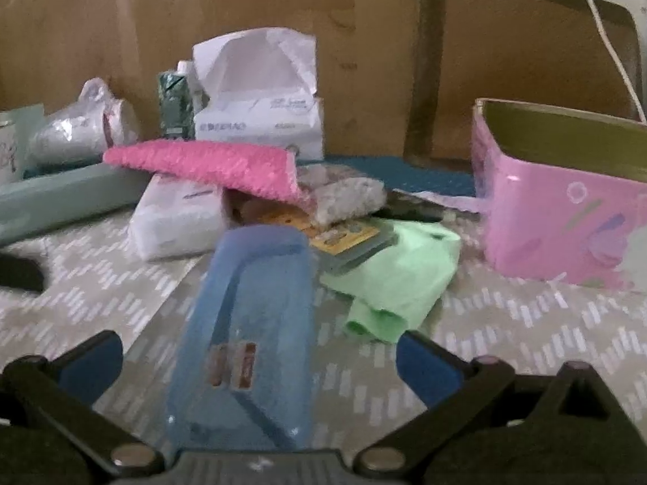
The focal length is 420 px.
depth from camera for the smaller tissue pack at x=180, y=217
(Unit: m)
It's roughly 0.250m from the lens.

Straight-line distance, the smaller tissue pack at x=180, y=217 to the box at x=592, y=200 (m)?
roughly 0.231m

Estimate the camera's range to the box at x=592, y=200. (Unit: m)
Close to 0.160m.

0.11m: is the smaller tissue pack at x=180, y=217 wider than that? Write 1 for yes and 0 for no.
0

